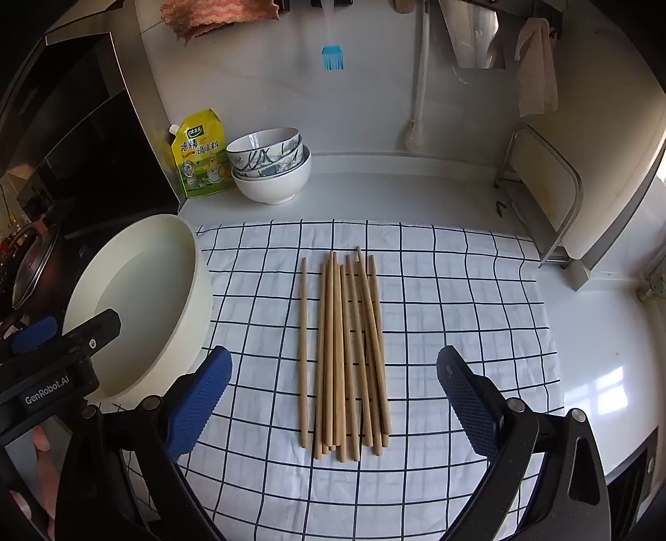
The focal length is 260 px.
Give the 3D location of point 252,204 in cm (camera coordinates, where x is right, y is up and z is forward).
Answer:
(-14.8, 14.2, 43.0)

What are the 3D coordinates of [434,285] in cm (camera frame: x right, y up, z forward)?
(12.8, -0.2, 31.2)

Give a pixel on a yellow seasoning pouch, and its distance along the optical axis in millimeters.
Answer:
(202, 156), 412 millimeters

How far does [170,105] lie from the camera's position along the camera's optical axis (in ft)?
1.075

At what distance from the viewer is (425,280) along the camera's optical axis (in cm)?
31.7

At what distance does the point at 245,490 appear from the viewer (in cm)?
18.8

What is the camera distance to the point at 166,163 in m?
0.381

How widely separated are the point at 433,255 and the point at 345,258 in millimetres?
120

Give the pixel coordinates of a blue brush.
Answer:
(332, 56)

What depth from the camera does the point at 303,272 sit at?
329 mm

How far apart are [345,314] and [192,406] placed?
9.14 inches

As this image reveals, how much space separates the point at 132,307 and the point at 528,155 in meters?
0.682

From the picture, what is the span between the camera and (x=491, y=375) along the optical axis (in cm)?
24.0

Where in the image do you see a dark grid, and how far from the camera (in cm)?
(458, 291), 30.4 cm

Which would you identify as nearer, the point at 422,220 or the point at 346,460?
the point at 346,460

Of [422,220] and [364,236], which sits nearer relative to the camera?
[364,236]

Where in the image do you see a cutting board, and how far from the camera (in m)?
(545, 196), 0.281 m

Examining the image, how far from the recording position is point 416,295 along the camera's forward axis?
306mm

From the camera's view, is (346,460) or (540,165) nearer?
(346,460)

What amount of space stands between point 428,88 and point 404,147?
0.130m

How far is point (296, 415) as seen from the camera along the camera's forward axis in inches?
9.33
